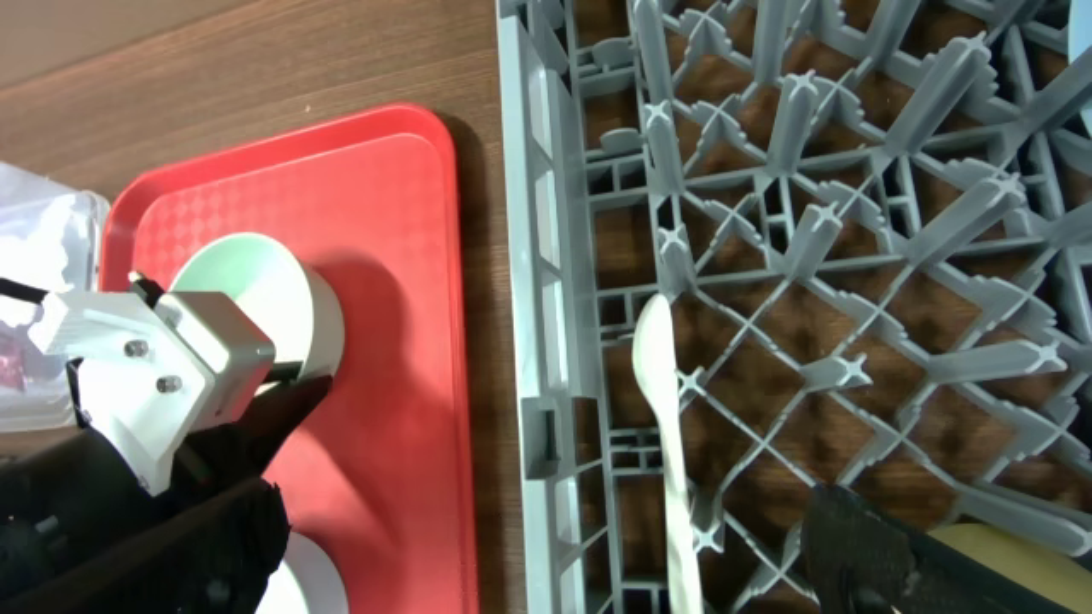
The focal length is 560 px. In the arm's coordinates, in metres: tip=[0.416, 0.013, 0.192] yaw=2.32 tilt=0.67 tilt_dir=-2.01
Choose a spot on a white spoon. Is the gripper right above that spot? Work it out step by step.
White spoon: pixel (671, 440)
Where the gripper would land: (649, 446)
Offset right in the picture ≈ 0.012 m
Offset up in the picture ≈ 0.004 m
Picture right, in the arm's axes = (cos(yaw), sin(yaw)) = (cos(2.32), sin(2.32)) = (-0.681, 0.732)
Picture up, in the arm's axes = (-sin(yaw), cos(yaw)) = (-0.732, -0.681)
Move = offset right × picture right + offset up × picture up = 0.012 × (-0.681, 0.732) + 0.004 × (-0.732, -0.681) = (-0.011, 0.006) m
Target = tip + move = (0.416, 0.013) + (-0.011, 0.006) = (0.405, 0.019) m
Distance to move = √((-0.011)² + 0.006²) = 0.013 m
Lined up (within 0.02 m)? 0.013 < 0.02, so yes
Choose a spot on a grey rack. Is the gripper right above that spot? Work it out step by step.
Grey rack: pixel (533, 222)
Where the gripper would land: (649, 446)
Offset right in the picture ≈ -0.035 m
Offset up in the picture ≈ 0.090 m
Picture right, in the arm's axes = (cos(yaw), sin(yaw)) = (cos(2.32), sin(2.32)) = (-0.681, 0.732)
Picture up, in the arm's axes = (-sin(yaw), cos(yaw)) = (-0.732, -0.681)
Move = offset right × picture right + offset up × picture up = -0.035 × (-0.681, 0.732) + 0.090 × (-0.732, -0.681) = (-0.042, -0.087) m
Target = tip + move = (0.416, 0.013) + (-0.042, -0.087) = (0.374, -0.074) m
Distance to move = √((-0.042)² + (-0.087)²) = 0.097 m
Lined up (within 0.02 m)? 0.097 ≥ 0.02, so no
